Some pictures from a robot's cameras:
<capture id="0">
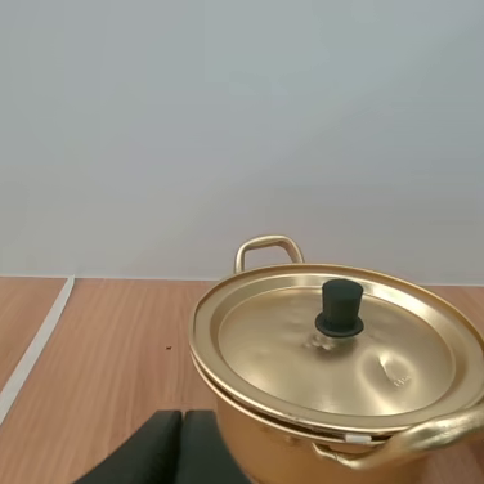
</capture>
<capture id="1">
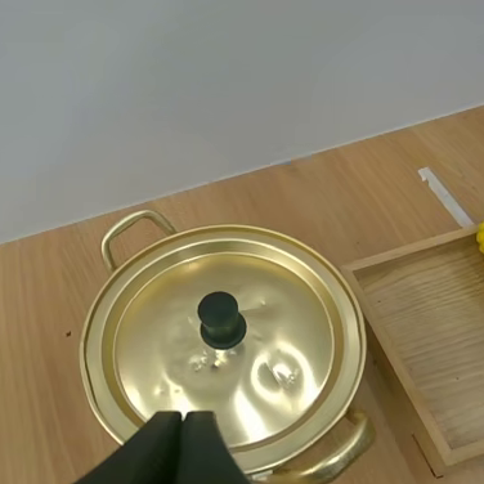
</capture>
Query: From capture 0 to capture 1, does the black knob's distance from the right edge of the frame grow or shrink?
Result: grow
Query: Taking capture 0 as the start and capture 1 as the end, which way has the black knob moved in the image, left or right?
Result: left
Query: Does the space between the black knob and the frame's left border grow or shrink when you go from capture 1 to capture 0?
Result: grow
